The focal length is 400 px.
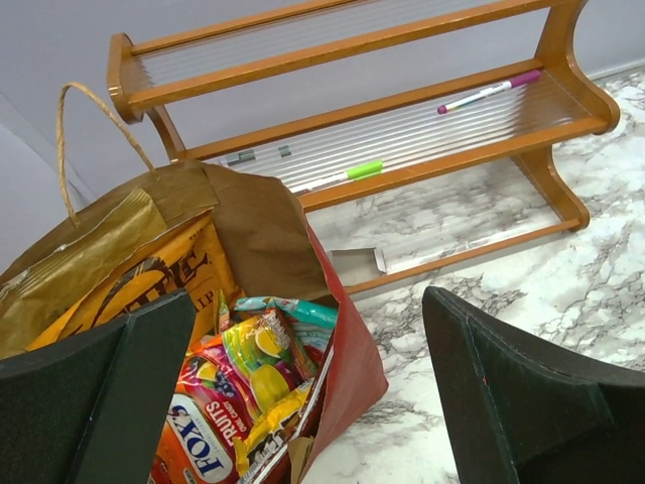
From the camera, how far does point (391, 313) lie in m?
0.506

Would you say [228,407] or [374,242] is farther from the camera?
[374,242]

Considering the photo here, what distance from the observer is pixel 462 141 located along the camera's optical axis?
44.9 cm

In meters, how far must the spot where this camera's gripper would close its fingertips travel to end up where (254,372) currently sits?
0.214

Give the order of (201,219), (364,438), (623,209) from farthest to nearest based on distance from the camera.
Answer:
(623,209), (364,438), (201,219)

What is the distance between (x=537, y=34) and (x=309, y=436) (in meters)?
0.710

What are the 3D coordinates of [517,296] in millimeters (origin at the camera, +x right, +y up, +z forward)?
(243, -63, 499)

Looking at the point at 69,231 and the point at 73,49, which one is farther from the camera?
the point at 73,49

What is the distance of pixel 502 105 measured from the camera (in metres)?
0.475

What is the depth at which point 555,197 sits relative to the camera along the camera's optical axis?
21.83 inches

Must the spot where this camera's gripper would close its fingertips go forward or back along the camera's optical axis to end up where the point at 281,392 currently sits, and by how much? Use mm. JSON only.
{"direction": "forward", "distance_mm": 194}

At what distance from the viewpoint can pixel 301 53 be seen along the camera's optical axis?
0.336 metres

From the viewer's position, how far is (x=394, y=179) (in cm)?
42.0

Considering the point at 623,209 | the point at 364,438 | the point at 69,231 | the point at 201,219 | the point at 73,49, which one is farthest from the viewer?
the point at 623,209

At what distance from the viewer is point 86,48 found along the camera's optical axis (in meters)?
0.475

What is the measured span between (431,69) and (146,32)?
421 millimetres

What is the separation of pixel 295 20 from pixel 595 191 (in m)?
0.491

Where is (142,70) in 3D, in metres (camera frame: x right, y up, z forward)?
(-0.168, 0.162, 0.359)

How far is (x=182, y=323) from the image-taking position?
137mm

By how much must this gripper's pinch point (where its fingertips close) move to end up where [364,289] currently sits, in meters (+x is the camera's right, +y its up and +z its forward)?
(0.056, -0.036, 0.357)

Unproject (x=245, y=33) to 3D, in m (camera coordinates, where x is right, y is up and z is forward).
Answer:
(-0.078, 0.206, 0.378)

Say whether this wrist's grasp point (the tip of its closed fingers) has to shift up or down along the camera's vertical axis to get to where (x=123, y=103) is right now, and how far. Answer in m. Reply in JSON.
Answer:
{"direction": "up", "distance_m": 0.134}

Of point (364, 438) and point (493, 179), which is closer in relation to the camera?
point (364, 438)

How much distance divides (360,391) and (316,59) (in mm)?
282

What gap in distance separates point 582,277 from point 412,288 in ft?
0.710

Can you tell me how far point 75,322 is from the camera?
0.297 meters

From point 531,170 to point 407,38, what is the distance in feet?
1.158
